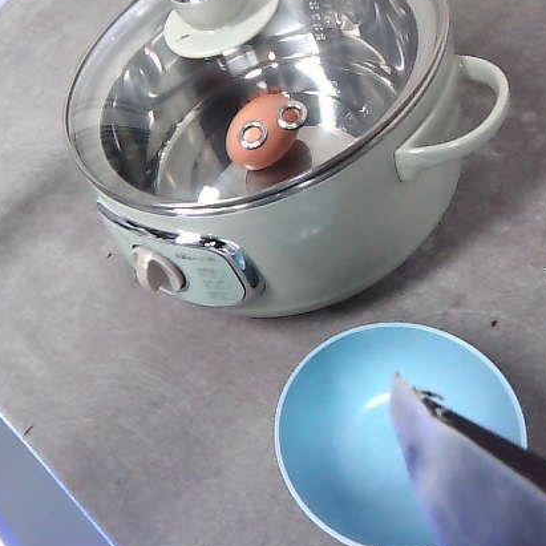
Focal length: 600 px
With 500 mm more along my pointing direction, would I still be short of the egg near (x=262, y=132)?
no
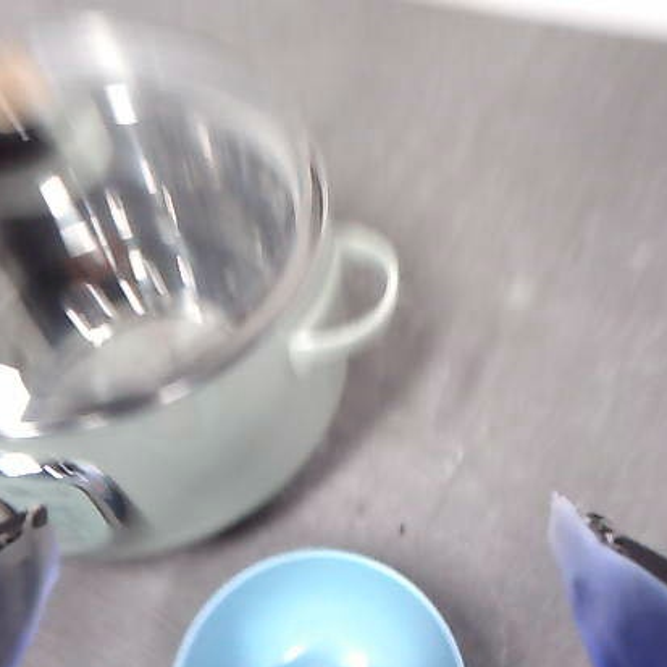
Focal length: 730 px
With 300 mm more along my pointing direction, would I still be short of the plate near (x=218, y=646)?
no
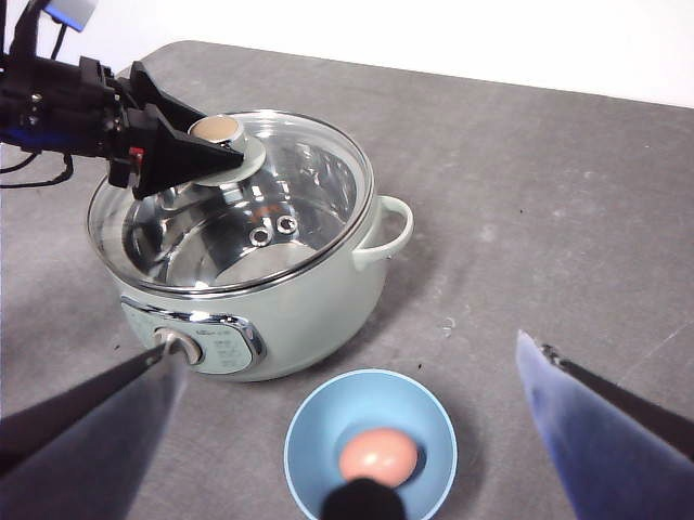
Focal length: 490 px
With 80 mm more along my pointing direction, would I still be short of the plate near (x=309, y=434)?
yes
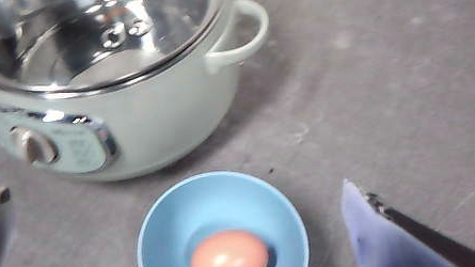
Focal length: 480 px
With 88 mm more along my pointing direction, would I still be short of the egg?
yes
